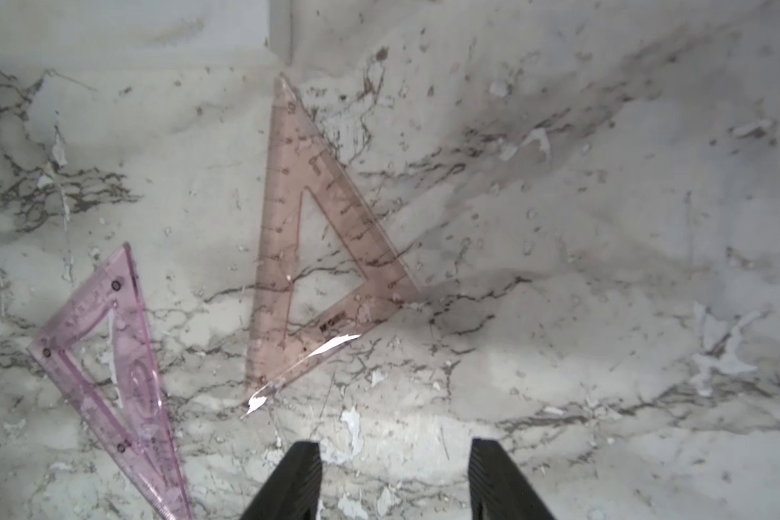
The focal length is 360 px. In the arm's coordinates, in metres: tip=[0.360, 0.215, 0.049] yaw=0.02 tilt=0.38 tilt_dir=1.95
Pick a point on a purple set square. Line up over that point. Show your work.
Purple set square: pixel (142, 387)
Spot straight below the gripper: (403, 392)
Offset right in the image ≈ -0.111 m
Offset up in the image ≈ -0.006 m
Image right, in the arm's axes = (cos(yaw), sin(yaw)) = (cos(0.02), sin(0.02)) = (1.000, 0.020)
Image up, in the arm's axes = (-sin(yaw), cos(yaw)) = (-0.020, 1.000)
Move = offset right · image right + offset up · image up = -0.111 · (1.000, 0.020) + (-0.006) · (-0.020, 1.000) = (-0.111, -0.008) m
Target = tip + move = (0.360, 0.215) + (-0.111, -0.008) = (0.249, 0.207) m
Distance to move = √((-0.111)² + (-0.008)²) = 0.111 m
Lined up to begin with (within 0.02 m)? 0.111 ≥ 0.02, so no
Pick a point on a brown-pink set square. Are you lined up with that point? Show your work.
Brown-pink set square: pixel (272, 252)
Spot straight below the gripper: (403, 392)
Offset right in the image ≈ -0.050 m
Offset up in the image ≈ 0.049 m
Image right, in the arm's axes = (cos(yaw), sin(yaw)) = (cos(0.02), sin(0.02)) = (1.000, 0.020)
Image up, in the arm's axes = (-sin(yaw), cos(yaw)) = (-0.020, 1.000)
Move = offset right · image right + offset up · image up = -0.050 · (1.000, 0.020) + 0.049 · (-0.020, 1.000) = (-0.051, 0.048) m
Target = tip + move = (0.360, 0.215) + (-0.051, 0.048) = (0.309, 0.263) m
Distance to move = √((-0.051)² + 0.048²) = 0.070 m
Lined up (within 0.02 m)? 0.070 ≥ 0.02, so no
